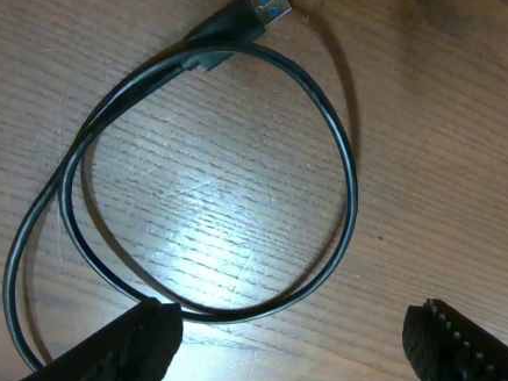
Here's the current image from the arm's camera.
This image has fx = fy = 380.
TCP to the pale brown board at (489, 76) along tool axis: 9 cm
end effector aim correction toward the pale brown board at (489, 76): right: 8 cm, up: 4 cm
